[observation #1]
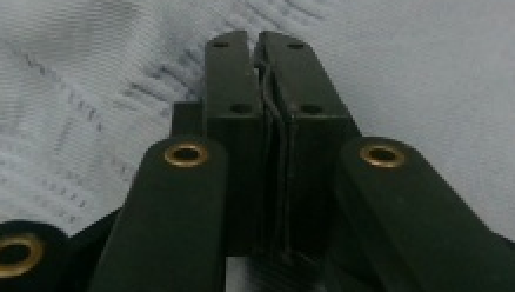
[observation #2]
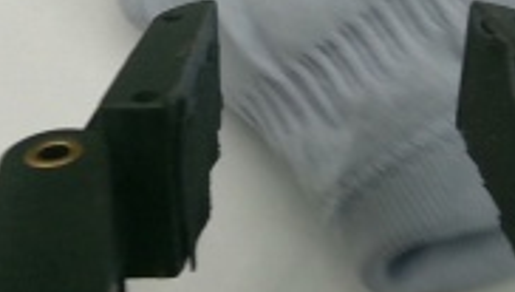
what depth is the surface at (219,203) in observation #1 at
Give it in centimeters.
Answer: About 6.5 cm.
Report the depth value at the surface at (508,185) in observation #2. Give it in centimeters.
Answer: About 8.6 cm.
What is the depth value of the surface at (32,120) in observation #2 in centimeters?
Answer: About 19.7 cm.
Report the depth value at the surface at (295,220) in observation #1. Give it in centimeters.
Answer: About 8.5 cm.
